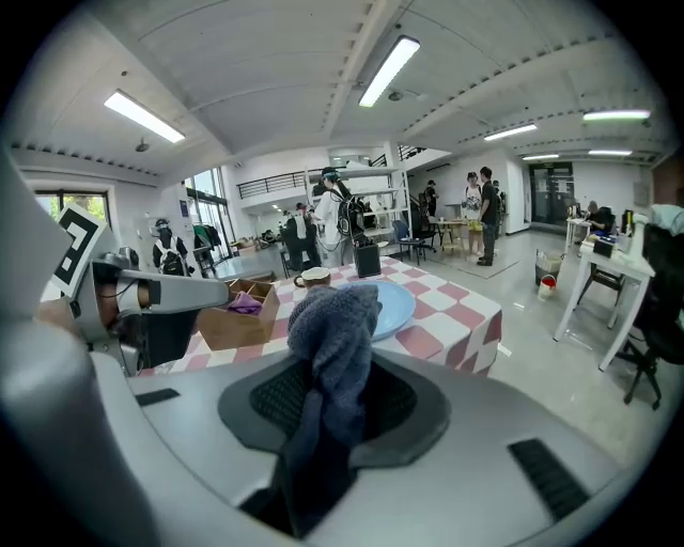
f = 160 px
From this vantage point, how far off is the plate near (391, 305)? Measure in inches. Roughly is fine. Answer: approx. 15 inches
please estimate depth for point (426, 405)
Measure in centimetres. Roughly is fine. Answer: approx. 5 centimetres
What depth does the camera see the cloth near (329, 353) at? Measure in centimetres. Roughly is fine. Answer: approx. 8 centimetres
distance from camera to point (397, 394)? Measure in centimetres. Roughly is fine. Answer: approx. 6 centimetres
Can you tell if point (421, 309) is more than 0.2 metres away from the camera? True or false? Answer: true
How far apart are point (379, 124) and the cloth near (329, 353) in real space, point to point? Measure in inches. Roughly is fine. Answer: approx. 159 inches
